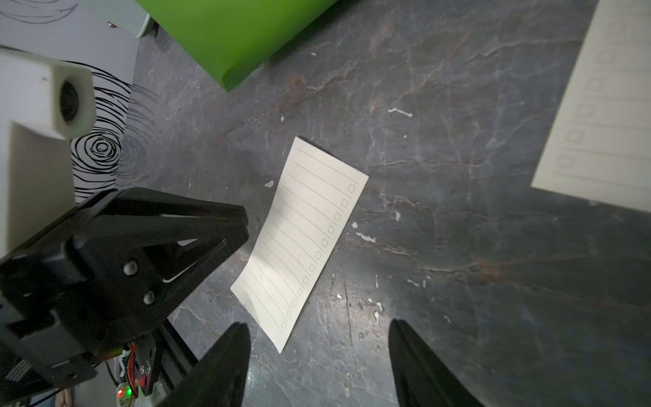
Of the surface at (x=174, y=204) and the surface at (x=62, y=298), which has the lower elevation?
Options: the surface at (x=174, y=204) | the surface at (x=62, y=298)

the surface at (x=174, y=204)

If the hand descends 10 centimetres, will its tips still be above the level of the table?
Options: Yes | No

No

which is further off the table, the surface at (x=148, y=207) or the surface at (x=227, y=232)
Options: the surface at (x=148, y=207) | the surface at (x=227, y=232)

the surface at (x=148, y=207)

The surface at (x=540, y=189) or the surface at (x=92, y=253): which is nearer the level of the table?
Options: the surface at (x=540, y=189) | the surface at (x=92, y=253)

the surface at (x=540, y=189)

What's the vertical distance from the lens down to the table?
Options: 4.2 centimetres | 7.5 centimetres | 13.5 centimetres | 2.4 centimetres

13.5 centimetres

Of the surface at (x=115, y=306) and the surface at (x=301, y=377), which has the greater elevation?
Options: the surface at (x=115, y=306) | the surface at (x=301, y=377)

the surface at (x=115, y=306)

